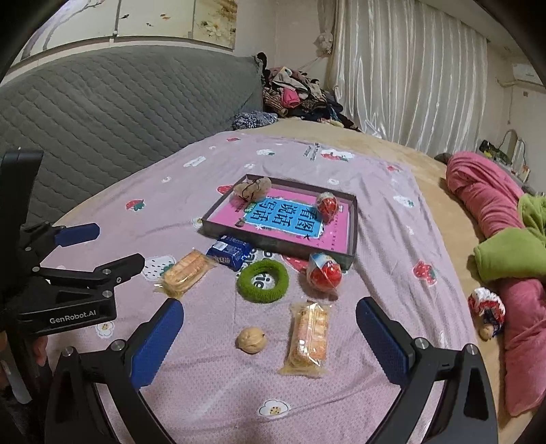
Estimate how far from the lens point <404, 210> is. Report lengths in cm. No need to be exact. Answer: 50 centimetres.
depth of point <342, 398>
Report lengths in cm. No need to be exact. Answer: 18 centimetres.
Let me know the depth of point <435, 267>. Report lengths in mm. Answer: 344 millimetres.
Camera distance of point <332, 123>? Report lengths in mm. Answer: 1694 millimetres.
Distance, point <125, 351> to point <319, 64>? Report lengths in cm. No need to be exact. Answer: 291 centimetres.
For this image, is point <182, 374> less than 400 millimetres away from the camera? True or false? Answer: True.
